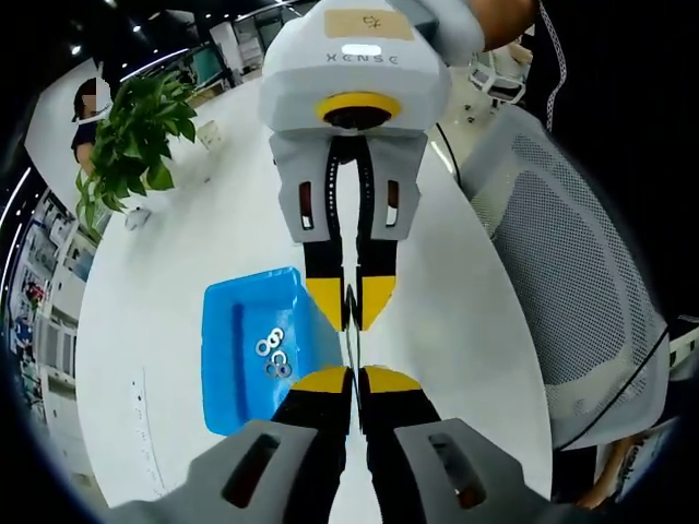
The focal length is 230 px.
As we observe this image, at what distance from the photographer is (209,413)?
0.529 feet

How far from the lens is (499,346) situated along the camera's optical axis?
0.665 ft

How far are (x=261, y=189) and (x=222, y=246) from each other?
0.125m

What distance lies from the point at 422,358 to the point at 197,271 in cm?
34.9

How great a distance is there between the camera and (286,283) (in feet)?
0.780

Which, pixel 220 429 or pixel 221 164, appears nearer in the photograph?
pixel 220 429

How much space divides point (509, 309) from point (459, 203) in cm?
16.4

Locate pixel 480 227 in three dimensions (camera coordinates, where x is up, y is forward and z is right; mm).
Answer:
(48, 277, 170)

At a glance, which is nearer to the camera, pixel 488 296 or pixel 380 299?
pixel 380 299

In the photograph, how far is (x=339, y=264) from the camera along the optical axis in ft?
0.437

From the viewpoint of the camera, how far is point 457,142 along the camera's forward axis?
1.513m

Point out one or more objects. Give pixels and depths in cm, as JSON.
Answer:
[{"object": "container", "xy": [235, 329], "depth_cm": 25.1}]

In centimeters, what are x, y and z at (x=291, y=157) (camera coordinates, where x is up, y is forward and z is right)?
(5.5, 10.9, -3.3)

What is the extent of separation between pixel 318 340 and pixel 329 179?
0.178m

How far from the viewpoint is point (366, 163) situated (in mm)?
119

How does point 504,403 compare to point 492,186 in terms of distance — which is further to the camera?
point 492,186

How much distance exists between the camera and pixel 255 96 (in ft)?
2.425

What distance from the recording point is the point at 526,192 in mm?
236
